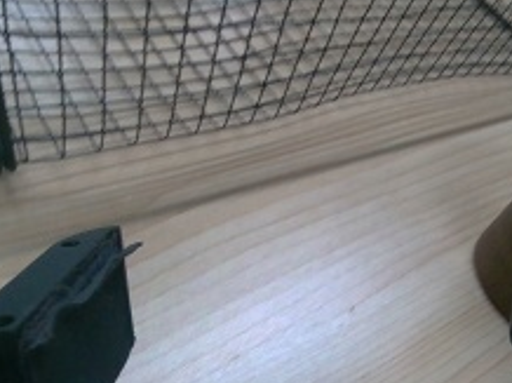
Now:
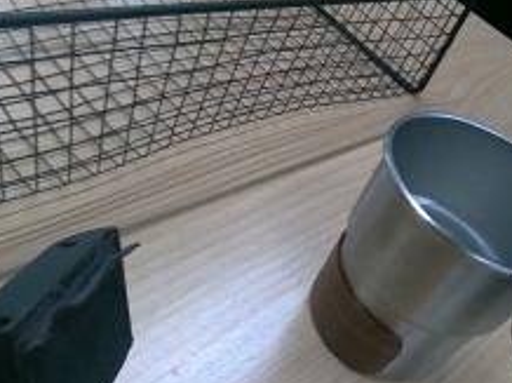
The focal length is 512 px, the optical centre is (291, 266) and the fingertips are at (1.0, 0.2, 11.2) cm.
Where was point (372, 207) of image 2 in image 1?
out of view
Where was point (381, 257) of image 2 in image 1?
out of view
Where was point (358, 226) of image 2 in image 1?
out of view
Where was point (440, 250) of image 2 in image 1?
out of view
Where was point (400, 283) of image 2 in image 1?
out of view
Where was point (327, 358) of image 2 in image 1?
[494, 316]
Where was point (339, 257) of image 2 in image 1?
out of view
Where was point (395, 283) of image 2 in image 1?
out of view
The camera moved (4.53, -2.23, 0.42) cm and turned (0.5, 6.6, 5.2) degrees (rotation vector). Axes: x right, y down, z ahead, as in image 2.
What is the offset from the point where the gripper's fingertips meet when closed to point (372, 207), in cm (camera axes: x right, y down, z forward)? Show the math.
Same point in image 1: out of view, so can't triangulate
Depth by eye ≈ 17.0 cm
Right of the camera = (x - centre x) · depth / focal length = (372 - 291) · 17.0 / 512 = 2.7 cm
Down from the camera = (y - centre y) · depth / focal length = (207 - 266) · 17.0 / 512 = -2.0 cm
Offset = (right, down, depth) - fingertips = (2.7, -2.0, 17.0) - (1.0, 0.2, 11.2) = (1.7, -2.2, 5.8) cm
Between the fingers? no
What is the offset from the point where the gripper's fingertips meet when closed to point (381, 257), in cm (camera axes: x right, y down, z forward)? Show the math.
Same point in image 1: out of view, so can't triangulate
Depth by eye ≈ 17.0 cm
Right of the camera = (x - centre x) · depth / focal length = (381 - 291) · 17.0 / 512 = 3.0 cm
Down from the camera = (y - centre y) · depth / focal length = (257 - 266) · 17.0 / 512 = -0.3 cm
Offset = (right, down, depth) - fingertips = (3.0, -0.3, 17.0) - (1.0, 0.2, 11.2) = (2.0, -0.5, 5.8) cm
Between the fingers? no
